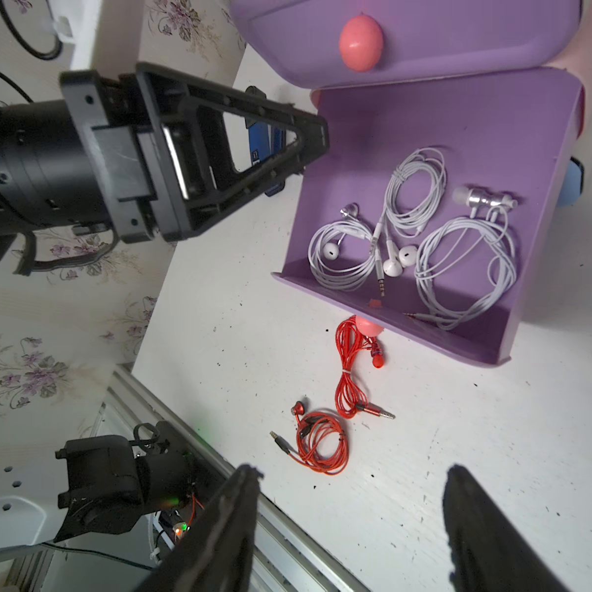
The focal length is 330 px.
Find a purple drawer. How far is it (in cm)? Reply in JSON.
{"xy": [458, 38], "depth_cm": 16.5}
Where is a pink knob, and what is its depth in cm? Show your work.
Location: (362, 38)
Edge pixels: (339, 43), (383, 43)
Size in pixels = 383 - 339 = 44 px
Physical size ~ 2.3 cm
Depth = focal length * physical size / size in pixels = 330 * 2.3 / 44 = 17.2 cm
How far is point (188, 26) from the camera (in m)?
0.63
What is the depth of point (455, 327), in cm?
23.8
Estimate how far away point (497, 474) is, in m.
0.26
